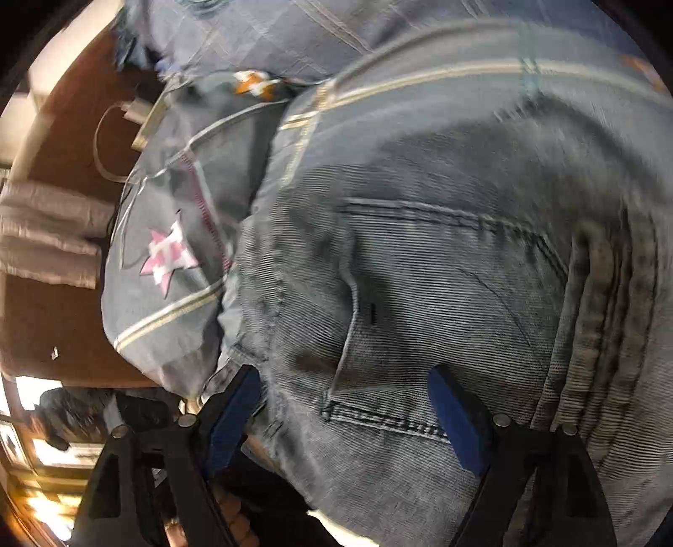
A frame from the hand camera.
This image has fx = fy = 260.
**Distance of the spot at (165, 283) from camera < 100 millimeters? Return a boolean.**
False

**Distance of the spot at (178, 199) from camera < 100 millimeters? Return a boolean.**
False

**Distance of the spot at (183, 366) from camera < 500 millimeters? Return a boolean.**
True

